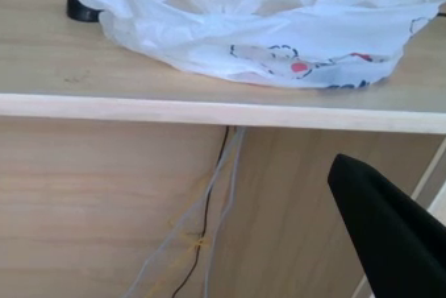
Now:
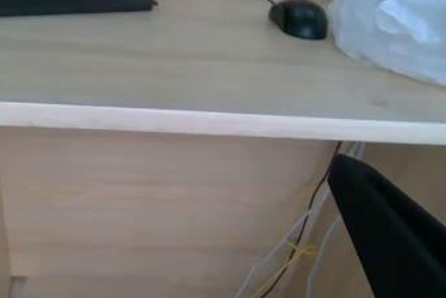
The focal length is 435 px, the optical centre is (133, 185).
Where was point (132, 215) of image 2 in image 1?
[28, 209]
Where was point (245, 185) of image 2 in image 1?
[135, 180]
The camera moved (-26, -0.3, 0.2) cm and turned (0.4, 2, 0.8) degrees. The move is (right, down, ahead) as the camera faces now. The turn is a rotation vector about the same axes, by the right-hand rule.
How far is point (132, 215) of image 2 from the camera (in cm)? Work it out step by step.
Match in image 1: (28, 209)
Lens distortion: small
With the camera's turn undone = (28, 209) rotated by (-0.4, -2, -0.8) degrees = (12, 214)
Shift in x = 12 - 132 = -120 px
Pixels from centre = 12 - 133 = -121 px
Depth = (focal length * move right - pixels from centre * move ahead) / shift = (435 * (-26) - (-121) * 0.2) / (-120) = (-11310 - (-24.2)) / (-120) = -11285.8 / (-120) = 94.0 cm
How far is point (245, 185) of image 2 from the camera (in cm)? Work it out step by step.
Match in image 1: (135, 180)
Lens distortion: small
With the camera's turn undone = (135, 180) rotated by (-0.4, -2, -0.8) degrees = (120, 183)
Shift in x = 120 - 245 = -125 px
Pixels from centre = 120 - 133 = -13 px
Depth = (focal length * move right - pixels from centre * move ahead) / shift = (435 * (-26) - (-13) * 0.2) / (-125) = (-11310 - (-2.6)) / (-125) = -11307.4 / (-125) = 90.5 cm
